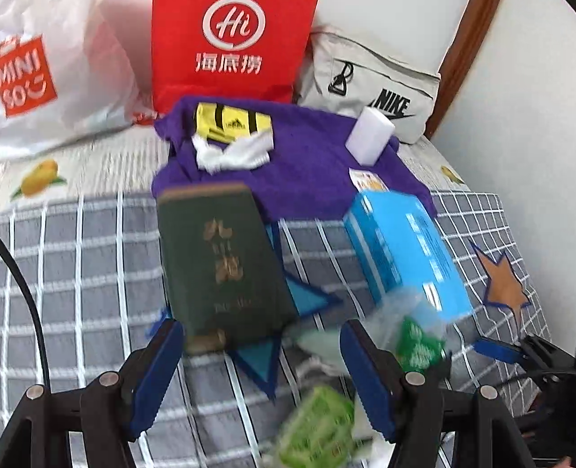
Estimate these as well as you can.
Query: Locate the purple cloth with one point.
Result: (311, 165)
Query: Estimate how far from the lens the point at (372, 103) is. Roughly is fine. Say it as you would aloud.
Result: four hundred forty-one millimetres
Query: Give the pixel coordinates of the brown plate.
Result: not visible
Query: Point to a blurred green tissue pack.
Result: (316, 435)
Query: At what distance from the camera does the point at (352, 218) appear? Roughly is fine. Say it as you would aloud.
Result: three hundred four millimetres
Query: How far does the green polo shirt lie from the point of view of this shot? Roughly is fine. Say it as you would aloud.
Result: no green polo shirt in view
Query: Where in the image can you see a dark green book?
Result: (221, 260)
